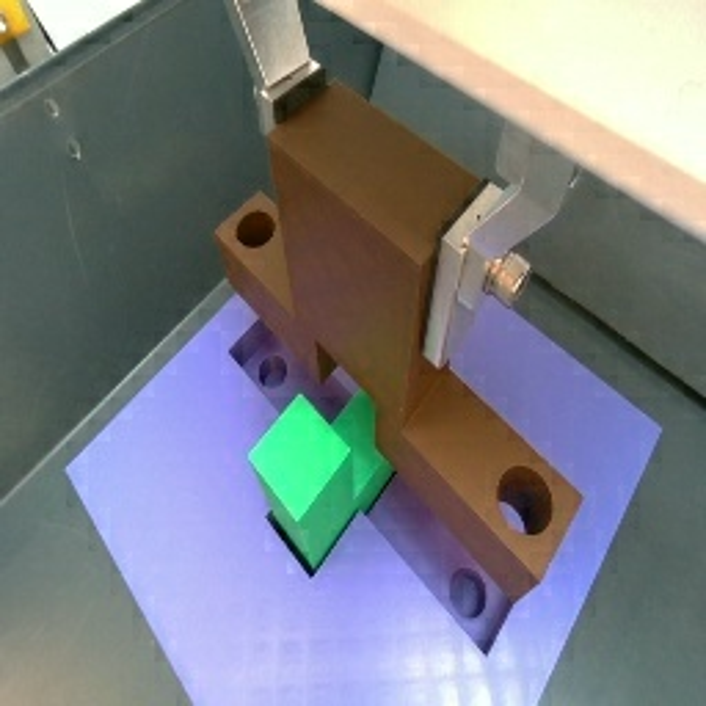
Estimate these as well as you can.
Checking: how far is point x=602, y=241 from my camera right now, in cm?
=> 30.5cm
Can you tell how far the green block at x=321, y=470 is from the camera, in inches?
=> 6.7in
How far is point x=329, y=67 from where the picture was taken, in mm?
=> 359mm
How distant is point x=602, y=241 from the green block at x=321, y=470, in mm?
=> 255mm
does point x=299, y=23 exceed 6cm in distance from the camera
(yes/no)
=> Yes
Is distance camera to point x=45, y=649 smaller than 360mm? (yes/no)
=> Yes
